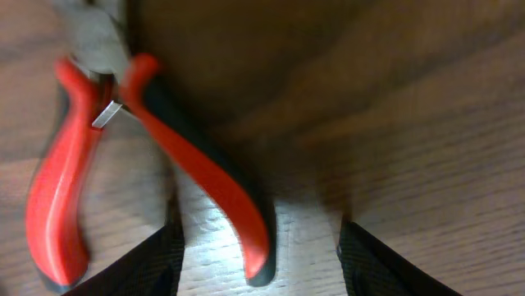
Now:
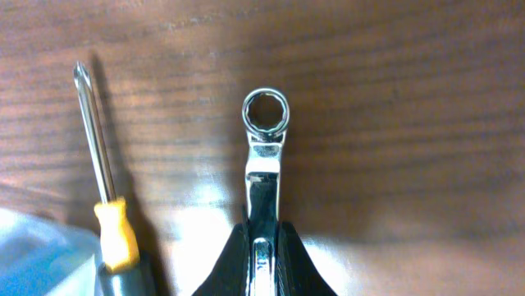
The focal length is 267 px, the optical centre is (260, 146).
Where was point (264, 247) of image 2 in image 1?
on the gripper
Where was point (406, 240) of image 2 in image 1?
[24, 55]
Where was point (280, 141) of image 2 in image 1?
moved
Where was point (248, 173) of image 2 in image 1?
moved
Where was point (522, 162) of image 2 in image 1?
out of view
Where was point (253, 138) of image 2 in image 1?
moved
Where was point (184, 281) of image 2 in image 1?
out of view
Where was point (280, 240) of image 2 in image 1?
on the gripper
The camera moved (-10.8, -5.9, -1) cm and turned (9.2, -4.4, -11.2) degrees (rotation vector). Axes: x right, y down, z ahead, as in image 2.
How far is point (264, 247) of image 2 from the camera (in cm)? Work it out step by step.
In image 1: it moves with the camera, so can't triangulate
Estimated depth: about 7.7 cm
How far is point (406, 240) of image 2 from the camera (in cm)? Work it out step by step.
In image 1: (24, 55)
Lens distortion: small
Corrected for the turn = (24, 55) rotated by (-9.2, 4.4, 11.2) degrees = (84, 67)
Disparity in x = 84 - 406 = -322 px
Pixels from centre = 84 - 260 = -176 px
Depth = (focal length * move right - pixels from centre * move ahead) / disparity = (267 * (-10.8) - (-176) * (-1)) / (-322) = (-2883.6 - 176) / (-322) = -3059.6 / (-322) = 9.5 cm
